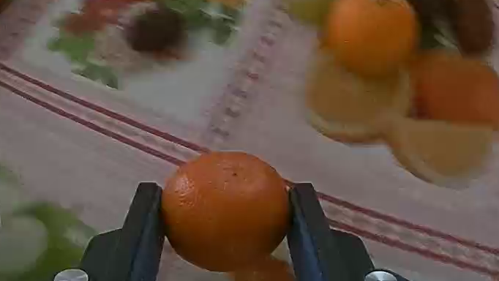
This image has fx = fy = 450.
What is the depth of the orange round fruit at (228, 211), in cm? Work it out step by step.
Physical span ≈ 3.2 cm
Edges: (162, 211), (289, 211)
Apparent span = 289 - 162 = 127 px
Depth = focal length · physical span / apparent span = 450 · 3.2 / 127 = 11.3 cm
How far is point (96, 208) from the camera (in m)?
0.16
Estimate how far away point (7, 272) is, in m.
0.15
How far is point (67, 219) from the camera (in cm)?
16.0
